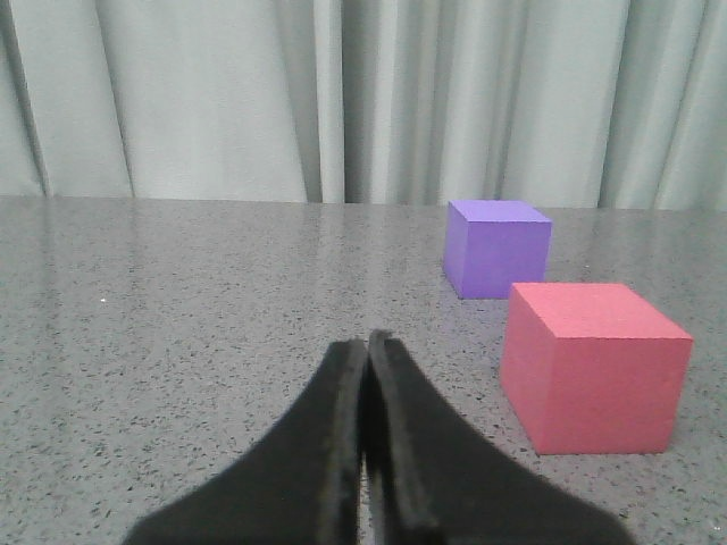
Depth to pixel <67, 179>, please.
Roughly 63.2 centimetres
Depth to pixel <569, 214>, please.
Roughly 64.9 centimetres
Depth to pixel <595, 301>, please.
Roughly 26.8 centimetres
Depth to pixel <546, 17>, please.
Roughly 63.2 centimetres
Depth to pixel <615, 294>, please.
Roughly 27.7 centimetres
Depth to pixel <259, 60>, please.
Roughly 60.6 centimetres
